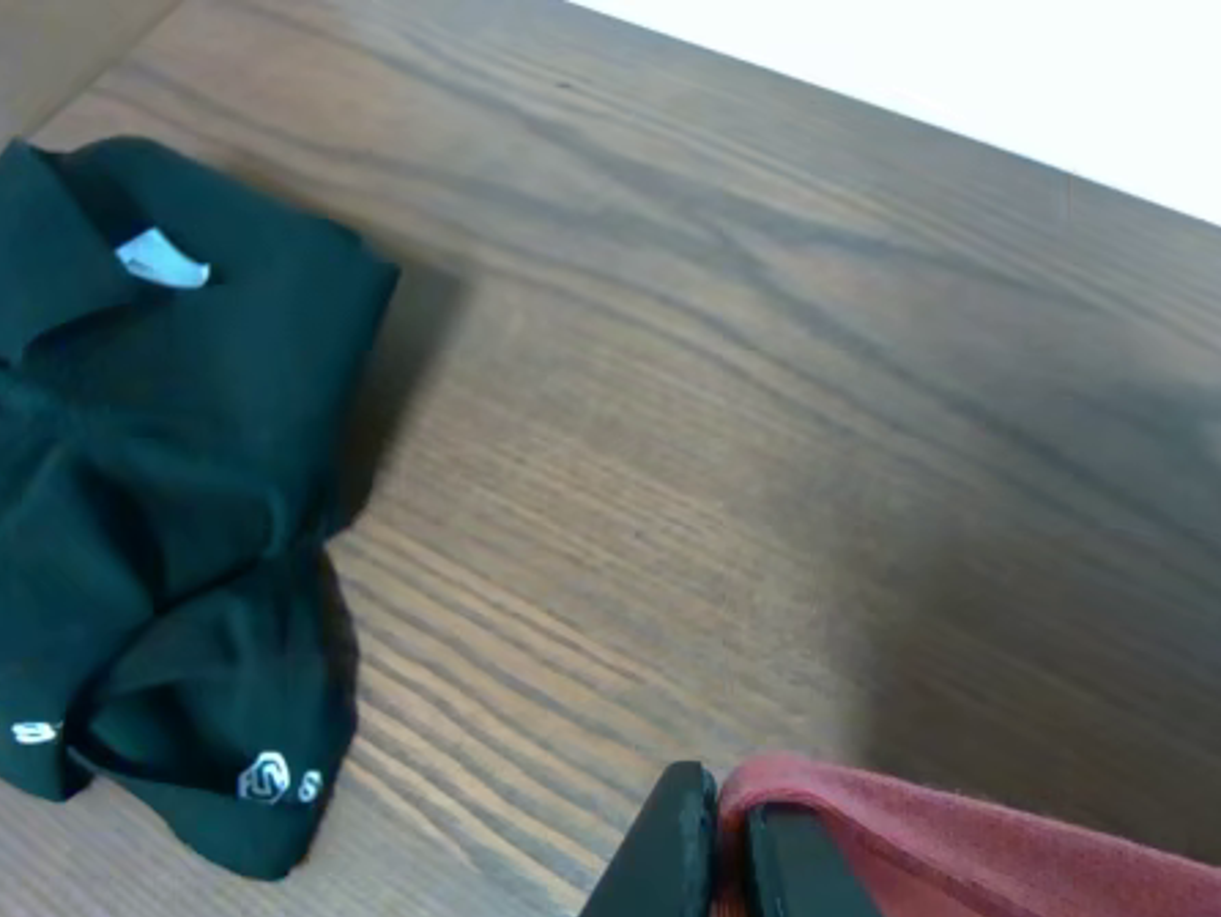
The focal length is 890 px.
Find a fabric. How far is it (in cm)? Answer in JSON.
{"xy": [99, 411], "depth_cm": 27.0}
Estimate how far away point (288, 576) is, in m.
0.295
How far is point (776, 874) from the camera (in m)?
0.068
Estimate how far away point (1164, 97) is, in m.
0.338
